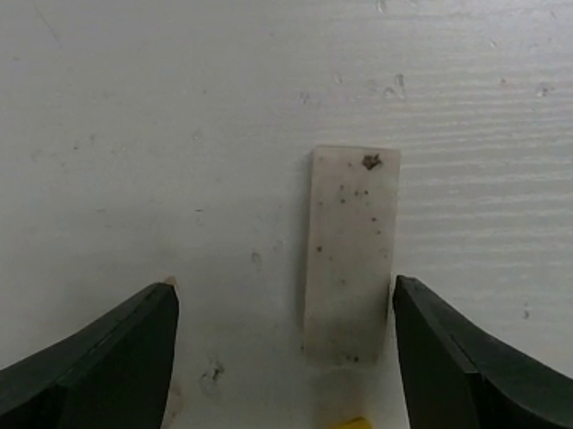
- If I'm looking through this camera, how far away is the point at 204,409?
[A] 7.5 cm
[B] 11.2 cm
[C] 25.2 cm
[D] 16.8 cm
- [D] 16.8 cm
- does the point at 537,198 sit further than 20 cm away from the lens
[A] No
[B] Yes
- [A] No
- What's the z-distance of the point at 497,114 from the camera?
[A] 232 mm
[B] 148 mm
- [B] 148 mm
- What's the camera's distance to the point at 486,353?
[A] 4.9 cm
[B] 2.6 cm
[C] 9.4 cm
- [C] 9.4 cm
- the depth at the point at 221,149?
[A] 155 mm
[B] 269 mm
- [A] 155 mm
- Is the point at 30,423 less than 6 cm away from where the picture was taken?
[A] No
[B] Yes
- [A] No
